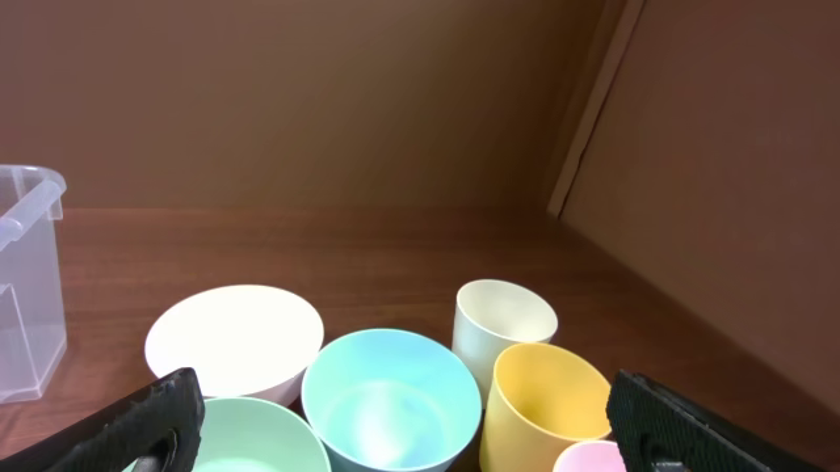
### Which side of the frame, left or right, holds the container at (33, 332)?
Left.

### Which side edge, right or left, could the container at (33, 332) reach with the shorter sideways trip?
Left.

